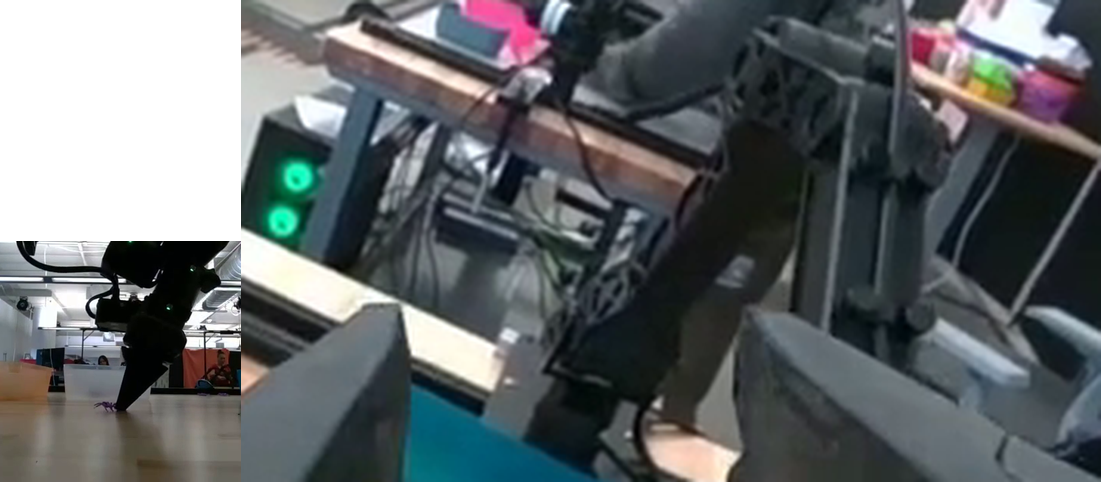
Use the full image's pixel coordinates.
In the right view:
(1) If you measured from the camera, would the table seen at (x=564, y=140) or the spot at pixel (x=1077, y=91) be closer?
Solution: The table seen at (x=564, y=140).
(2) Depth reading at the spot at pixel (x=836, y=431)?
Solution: Around 0.09 metres.
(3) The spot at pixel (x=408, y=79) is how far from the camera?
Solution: Around 1.68 metres.
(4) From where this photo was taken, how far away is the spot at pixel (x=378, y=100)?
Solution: Around 1.77 metres.
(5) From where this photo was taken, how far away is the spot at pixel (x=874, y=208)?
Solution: Around 0.43 metres.
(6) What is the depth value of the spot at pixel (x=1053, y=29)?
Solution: Around 4.46 metres.
